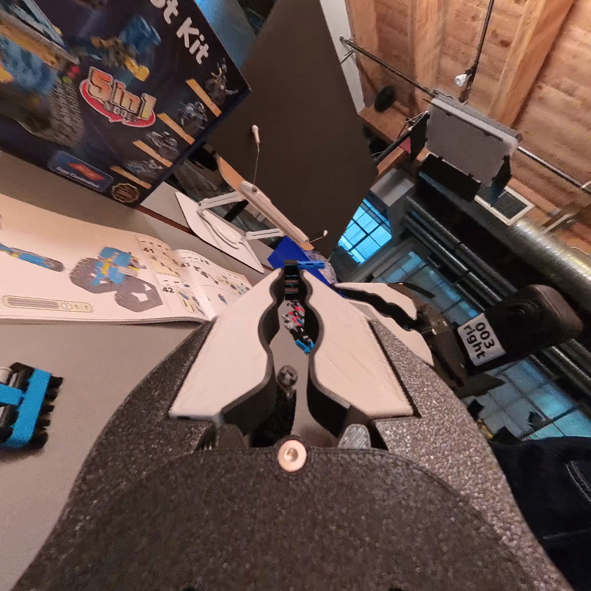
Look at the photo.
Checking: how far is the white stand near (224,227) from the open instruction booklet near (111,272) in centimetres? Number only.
39.1
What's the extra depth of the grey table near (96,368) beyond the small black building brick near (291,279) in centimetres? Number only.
3.0
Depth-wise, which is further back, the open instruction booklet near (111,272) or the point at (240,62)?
point at (240,62)
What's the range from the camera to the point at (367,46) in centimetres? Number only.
384.2
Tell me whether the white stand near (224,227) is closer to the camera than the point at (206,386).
No.
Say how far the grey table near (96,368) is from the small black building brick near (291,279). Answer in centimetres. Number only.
15.0
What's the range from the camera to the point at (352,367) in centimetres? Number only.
7.6
